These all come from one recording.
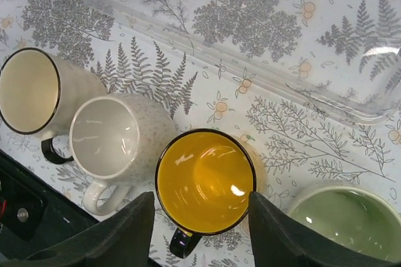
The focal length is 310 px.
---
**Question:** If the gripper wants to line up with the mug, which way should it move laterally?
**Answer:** Left

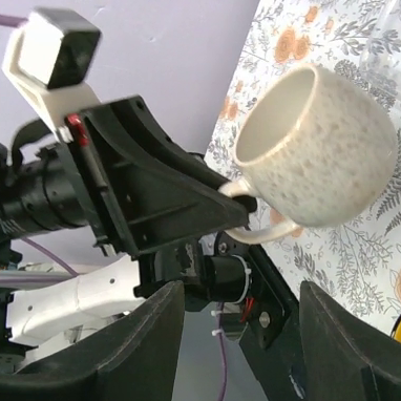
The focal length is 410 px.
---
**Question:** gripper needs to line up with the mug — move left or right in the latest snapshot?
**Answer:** Right

